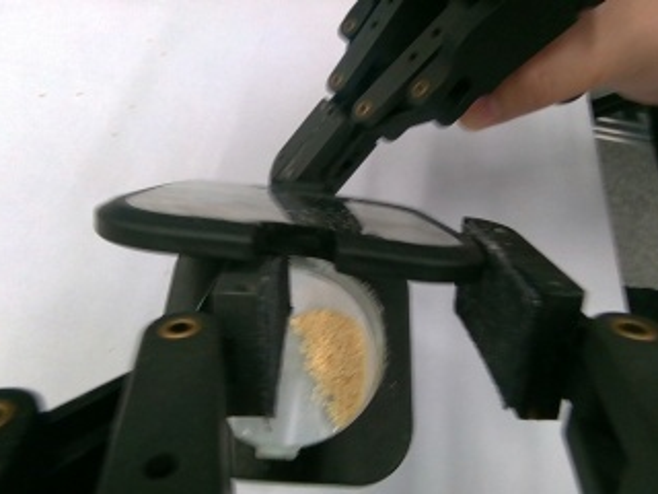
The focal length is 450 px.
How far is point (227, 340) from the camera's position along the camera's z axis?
77 millimetres

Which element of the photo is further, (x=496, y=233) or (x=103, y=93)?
(x=103, y=93)

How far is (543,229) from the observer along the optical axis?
0.839 feet

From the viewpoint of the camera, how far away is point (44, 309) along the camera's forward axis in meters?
0.207

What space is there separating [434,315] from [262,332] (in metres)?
0.164

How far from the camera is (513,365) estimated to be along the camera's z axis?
0.078m

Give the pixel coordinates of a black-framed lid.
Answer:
[204, 206]

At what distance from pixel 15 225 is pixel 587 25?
262mm

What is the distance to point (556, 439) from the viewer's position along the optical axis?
0.674ft

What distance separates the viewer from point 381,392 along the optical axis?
0.409 ft

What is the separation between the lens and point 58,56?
27.6 centimetres

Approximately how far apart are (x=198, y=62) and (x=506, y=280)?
266 mm

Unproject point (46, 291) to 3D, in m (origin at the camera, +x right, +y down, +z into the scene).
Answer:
(-0.134, 0.021, 0.211)

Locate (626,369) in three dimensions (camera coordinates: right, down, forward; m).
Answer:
(0.041, 0.017, 0.061)

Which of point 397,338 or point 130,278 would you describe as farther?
point 130,278

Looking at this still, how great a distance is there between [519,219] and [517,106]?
11.2cm

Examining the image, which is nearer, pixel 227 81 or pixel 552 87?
pixel 552 87

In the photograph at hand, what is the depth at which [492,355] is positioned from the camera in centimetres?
8.6
